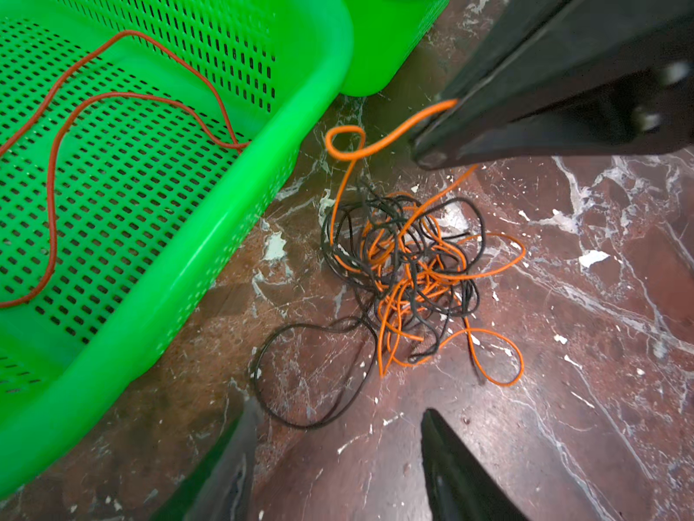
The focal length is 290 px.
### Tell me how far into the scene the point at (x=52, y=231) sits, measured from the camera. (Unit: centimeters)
About 17.5 cm

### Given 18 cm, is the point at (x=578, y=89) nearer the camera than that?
Yep

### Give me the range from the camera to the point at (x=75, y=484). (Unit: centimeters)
About 14.4 cm

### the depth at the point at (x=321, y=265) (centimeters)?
About 20.3 cm

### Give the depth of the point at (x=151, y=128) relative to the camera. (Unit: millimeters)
About 222 mm

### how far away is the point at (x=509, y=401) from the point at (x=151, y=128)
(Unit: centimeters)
About 31.2 cm

